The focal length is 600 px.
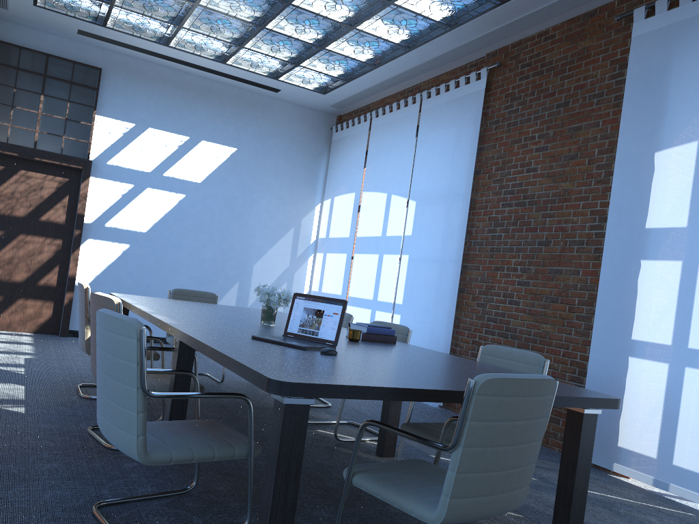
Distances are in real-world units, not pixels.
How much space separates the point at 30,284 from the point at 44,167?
159 centimetres

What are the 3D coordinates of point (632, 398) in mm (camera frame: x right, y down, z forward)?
(2163, 856, 4624)

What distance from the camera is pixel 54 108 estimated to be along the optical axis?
805 cm

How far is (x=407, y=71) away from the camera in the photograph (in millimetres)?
7625

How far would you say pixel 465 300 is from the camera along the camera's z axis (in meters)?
6.61

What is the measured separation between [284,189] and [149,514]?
24.2 feet

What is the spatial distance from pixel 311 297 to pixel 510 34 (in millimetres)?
4249

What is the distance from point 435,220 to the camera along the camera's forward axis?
715 centimetres

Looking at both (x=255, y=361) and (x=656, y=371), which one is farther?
(x=656, y=371)

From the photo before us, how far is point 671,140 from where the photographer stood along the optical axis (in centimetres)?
460

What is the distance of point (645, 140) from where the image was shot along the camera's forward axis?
189 inches

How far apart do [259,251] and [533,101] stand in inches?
195

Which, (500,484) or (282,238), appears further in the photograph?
(282,238)

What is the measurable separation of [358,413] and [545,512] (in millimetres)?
2446

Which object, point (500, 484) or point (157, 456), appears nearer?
point (500, 484)

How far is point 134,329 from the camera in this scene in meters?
2.34

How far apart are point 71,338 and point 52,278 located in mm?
877

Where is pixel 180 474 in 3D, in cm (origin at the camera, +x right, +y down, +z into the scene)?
(-94, 105, 338)

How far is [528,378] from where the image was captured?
2219 millimetres

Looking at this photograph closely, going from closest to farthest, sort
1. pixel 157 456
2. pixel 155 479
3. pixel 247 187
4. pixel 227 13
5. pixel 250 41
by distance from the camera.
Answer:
pixel 157 456 < pixel 155 479 < pixel 227 13 < pixel 250 41 < pixel 247 187

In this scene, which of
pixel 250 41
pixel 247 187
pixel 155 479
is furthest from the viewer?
pixel 247 187

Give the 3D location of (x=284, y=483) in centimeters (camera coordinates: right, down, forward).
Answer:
(-23, 70, 215)

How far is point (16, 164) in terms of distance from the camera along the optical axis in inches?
314
